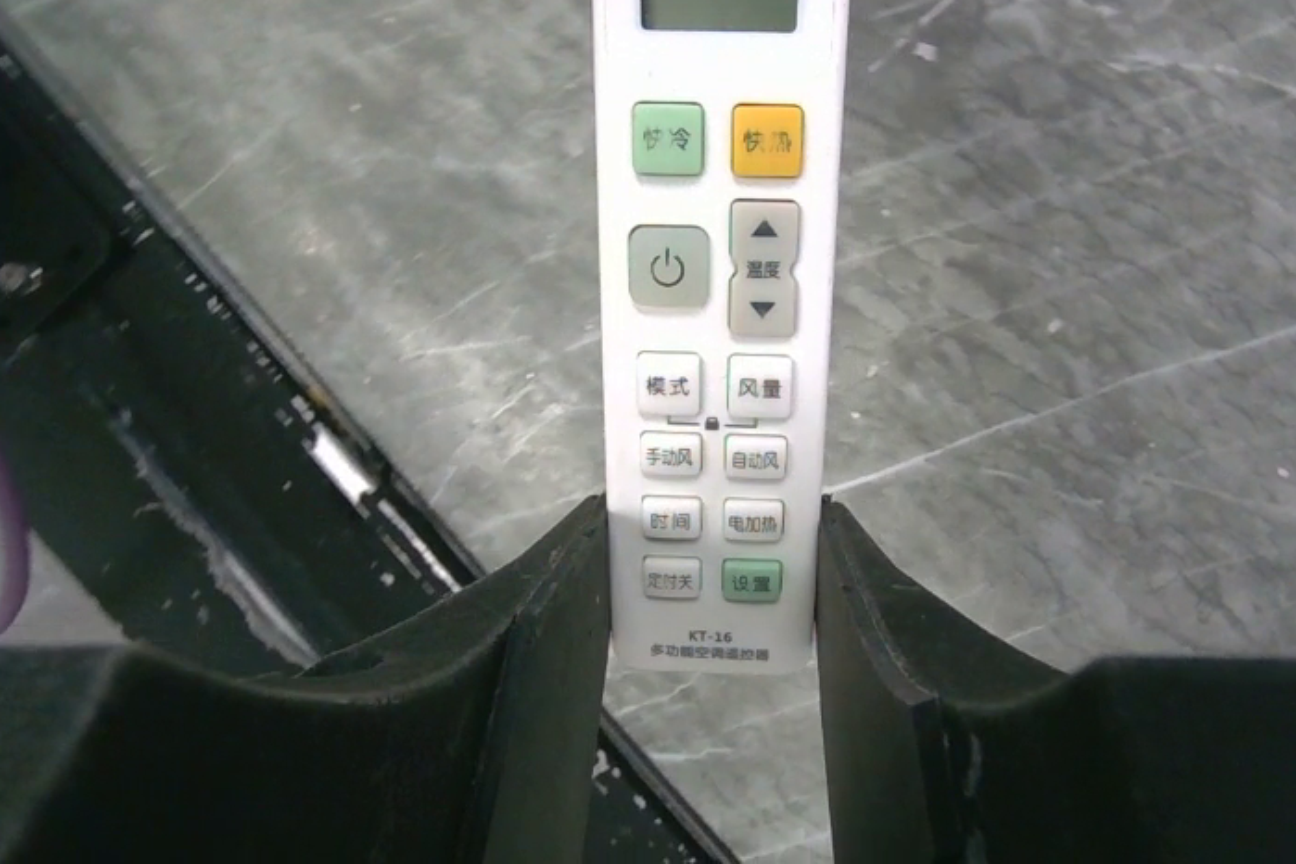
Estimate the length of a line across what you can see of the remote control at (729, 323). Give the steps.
Real size ~ 3.4 cm
Edge pixels: (601, 323), (829, 323)
Size in the image = 829 - 601 = 228 px
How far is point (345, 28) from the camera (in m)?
0.306
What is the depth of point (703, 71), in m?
0.110
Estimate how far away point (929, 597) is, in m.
0.096
